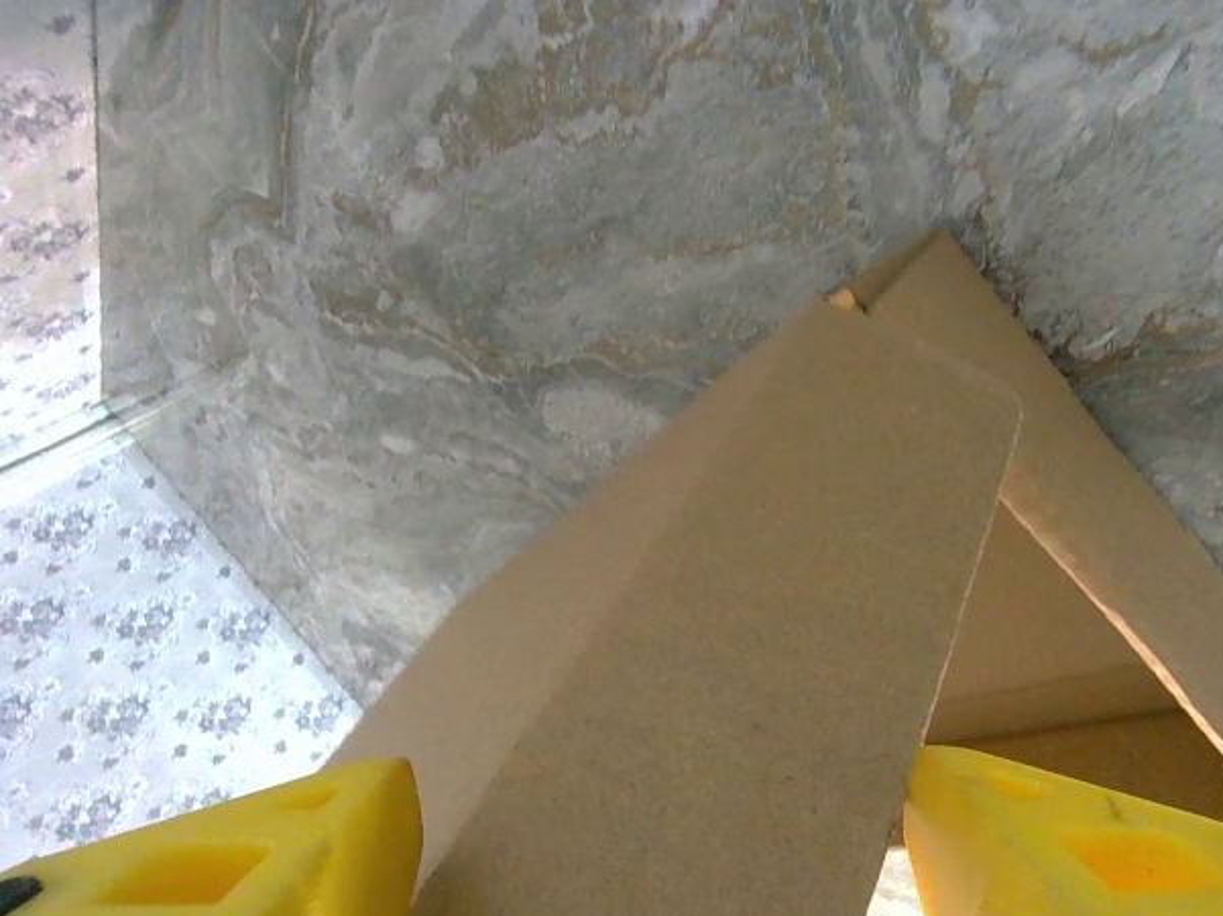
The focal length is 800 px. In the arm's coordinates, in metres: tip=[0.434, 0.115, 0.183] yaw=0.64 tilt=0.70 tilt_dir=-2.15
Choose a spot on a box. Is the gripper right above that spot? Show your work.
Box: at (662, 727)
Where the gripper would land: (662, 790)
Gap right in the picture ≈ -0.002 m
Gap up in the picture ≈ 0.008 m
Picture right, in the arm's axes = (cos(yaw), sin(yaw)) = (cos(0.64), sin(0.64)) = (0.802, 0.597)
Picture up, in the arm's axes = (-sin(yaw), cos(yaw)) = (-0.597, 0.802)
Move = gap right × picture right + gap up × picture up = -0.002 × (0.802, 0.597) + 0.008 × (-0.597, 0.802) = (-0.006, 0.005) m
Target = tip + move = (0.434, 0.115) + (-0.006, 0.005) = (0.428, 0.120) m
Length of the move = √((-0.006)² + 0.005²) = 0.008 m
Lined up (within 0.02 m)? 0.008 < 0.02, so yes
